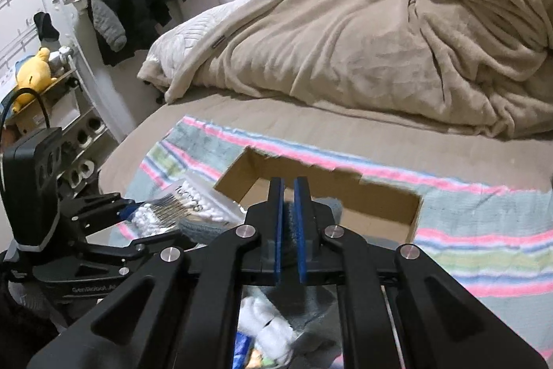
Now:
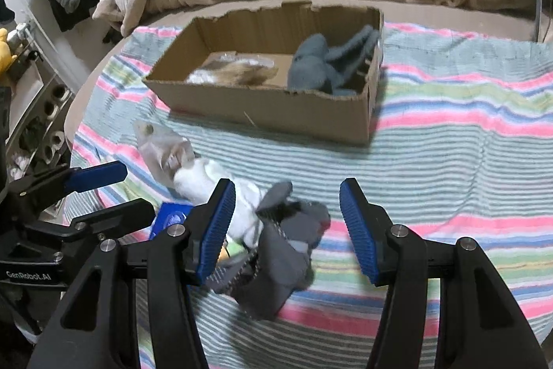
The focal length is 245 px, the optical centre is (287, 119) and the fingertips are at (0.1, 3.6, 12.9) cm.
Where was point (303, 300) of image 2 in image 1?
out of view
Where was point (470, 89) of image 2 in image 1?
[480, 258]
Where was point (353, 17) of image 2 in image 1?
[395, 196]
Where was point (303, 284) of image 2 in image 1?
out of view
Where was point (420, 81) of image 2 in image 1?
[440, 248]
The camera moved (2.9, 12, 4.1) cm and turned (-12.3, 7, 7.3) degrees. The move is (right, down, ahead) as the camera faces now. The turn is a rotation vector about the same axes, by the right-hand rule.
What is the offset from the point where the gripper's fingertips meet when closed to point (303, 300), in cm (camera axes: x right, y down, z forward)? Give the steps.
Match in image 1: out of view, so can't triangulate
Estimated depth ~ 12.5 cm
Right of the camera ~ 1.1 cm
Down from the camera ~ 11.5 cm
Offset = (right, down, depth) - fingertips = (1.1, 11.5, 12.5) - (0.1, 3.6, 12.9) = (1.0, 7.9, -0.4) cm
Would closing now pinch that exact spot? no
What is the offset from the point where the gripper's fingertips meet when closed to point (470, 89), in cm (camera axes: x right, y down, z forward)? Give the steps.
Match in image 1: (480, 258)
Lens distortion: too large to triangulate
Estimated depth ~ 19.7 cm
Right of the camera ~ 18.7 cm
Down from the camera ~ -3.1 cm
Offset = (right, down, depth) - fingertips = (18.7, -3.1, 19.7) - (0.1, 3.6, 12.9) = (18.6, -6.7, 6.8) cm
Would closing now pinch that exact spot? no
